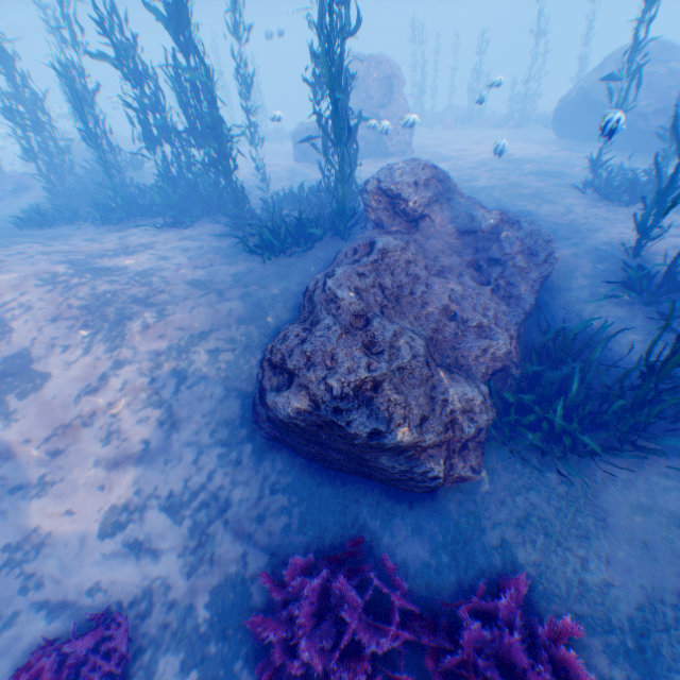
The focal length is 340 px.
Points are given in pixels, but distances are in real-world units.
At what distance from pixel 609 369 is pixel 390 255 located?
162 inches

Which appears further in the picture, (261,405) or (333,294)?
(261,405)

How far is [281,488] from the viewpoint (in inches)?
201

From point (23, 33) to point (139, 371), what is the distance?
70.5 metres

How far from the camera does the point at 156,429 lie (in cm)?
548

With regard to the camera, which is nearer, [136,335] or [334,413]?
[334,413]

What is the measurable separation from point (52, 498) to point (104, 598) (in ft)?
5.24

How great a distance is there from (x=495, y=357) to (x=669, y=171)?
497 inches

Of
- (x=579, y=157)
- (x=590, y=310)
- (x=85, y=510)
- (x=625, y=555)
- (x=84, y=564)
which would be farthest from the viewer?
(x=579, y=157)

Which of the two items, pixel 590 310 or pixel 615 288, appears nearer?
pixel 615 288

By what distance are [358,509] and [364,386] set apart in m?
1.92

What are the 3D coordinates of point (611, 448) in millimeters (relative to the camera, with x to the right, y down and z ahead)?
(3793, 1521, 4750)

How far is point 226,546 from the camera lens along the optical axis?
4.74 meters

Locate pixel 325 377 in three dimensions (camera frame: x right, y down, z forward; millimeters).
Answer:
(-178, 468, 4223)

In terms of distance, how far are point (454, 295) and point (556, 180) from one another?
9876mm

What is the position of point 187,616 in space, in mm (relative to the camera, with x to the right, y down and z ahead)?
(-1939, 3520, 4324)

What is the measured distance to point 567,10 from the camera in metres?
67.8

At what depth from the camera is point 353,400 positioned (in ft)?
13.6

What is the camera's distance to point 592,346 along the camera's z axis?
568cm

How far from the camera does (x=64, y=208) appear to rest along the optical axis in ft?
42.7

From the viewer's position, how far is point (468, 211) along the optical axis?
6.95 metres

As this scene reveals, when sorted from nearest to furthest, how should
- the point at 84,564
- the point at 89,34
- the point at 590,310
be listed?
1. the point at 84,564
2. the point at 590,310
3. the point at 89,34

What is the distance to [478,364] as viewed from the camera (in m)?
5.32
